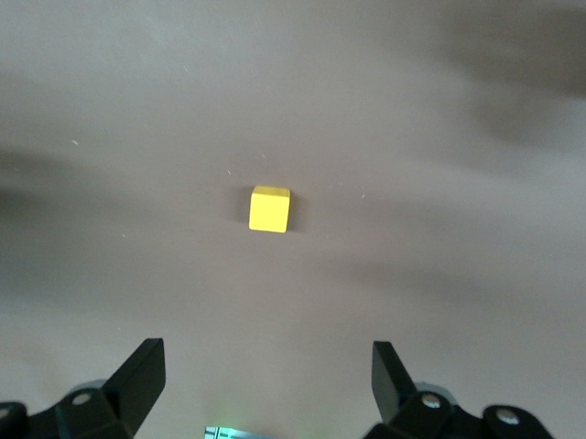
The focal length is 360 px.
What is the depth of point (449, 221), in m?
0.512
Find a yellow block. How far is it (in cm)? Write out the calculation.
Pixel: (269, 201)
Edges: (250, 207), (288, 210)
Size in the image = sqrt((288 - 250)^2 + (210 - 207)^2) = 38 px
Physical size: about 5.0 cm
Depth = focal length * physical size / size in the image = 360 * 5.0 / 38 = 47.4 cm
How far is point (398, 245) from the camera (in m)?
0.527
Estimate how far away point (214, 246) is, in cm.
53.7
